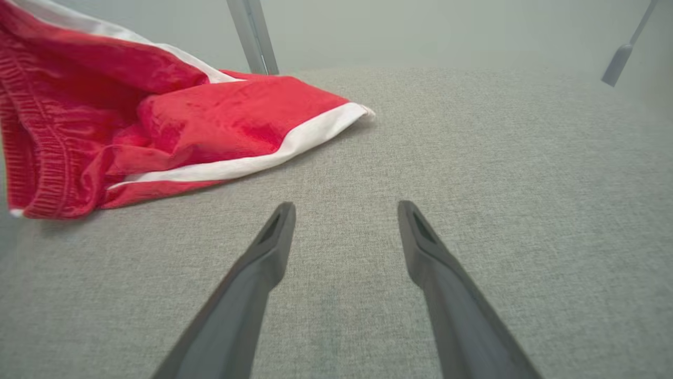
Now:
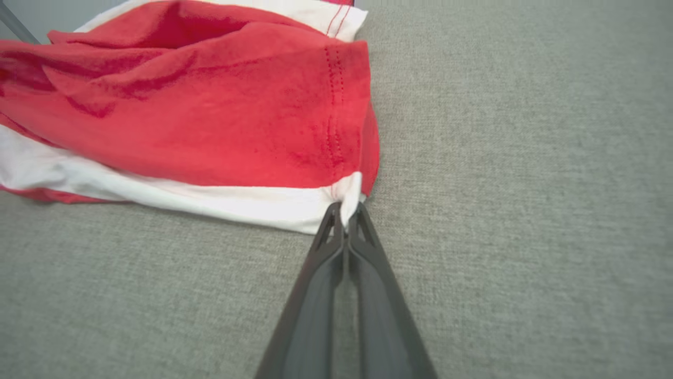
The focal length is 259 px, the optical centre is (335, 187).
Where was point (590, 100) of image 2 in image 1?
[398, 147]
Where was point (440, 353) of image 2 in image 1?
[295, 303]
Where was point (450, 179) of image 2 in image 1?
[310, 205]
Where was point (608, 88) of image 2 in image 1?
[411, 137]
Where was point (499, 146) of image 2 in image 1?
[340, 182]
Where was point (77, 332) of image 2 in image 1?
[56, 346]
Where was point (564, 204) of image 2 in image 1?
[370, 210]
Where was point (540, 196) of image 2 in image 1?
[358, 208]
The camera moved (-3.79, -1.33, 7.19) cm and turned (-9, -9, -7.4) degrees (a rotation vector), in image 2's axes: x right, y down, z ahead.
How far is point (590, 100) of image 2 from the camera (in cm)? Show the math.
Match in image 1: (398, 147)
Lens distortion: too large to triangulate
Depth ≈ 12.6 cm
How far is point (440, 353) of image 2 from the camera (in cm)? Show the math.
Match in image 1: (295, 303)
Lens distortion: small
Without the rotation = (295, 303) rotated by (9, 9, 7.4) degrees = (326, 253)
Disparity in x = 326 - 440 = -114 px
Pixels from centre = 326 - 335 = -9 px
Depth = (focal length * move right - pixels from centre * move ahead) / disparity = (259 * (-3.79) - (-9) * 7.19) / (-114) = (-981.61 - (-64.71)) / (-114) = -916.9 / (-114) = 8.0 cm
